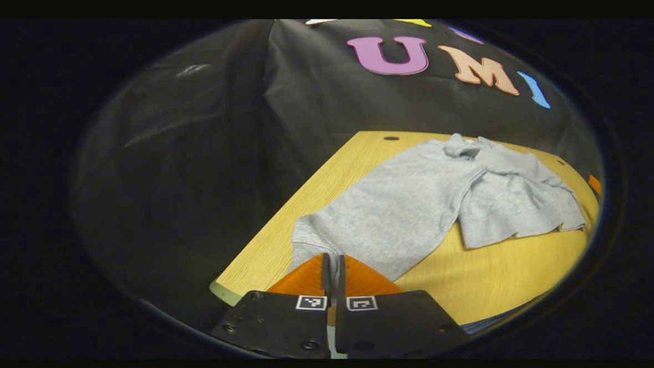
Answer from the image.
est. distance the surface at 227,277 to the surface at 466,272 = 28cm.
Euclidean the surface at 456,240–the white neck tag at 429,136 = No white neck tag visible.
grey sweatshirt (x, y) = 404,211
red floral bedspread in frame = No.
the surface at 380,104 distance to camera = 68cm.
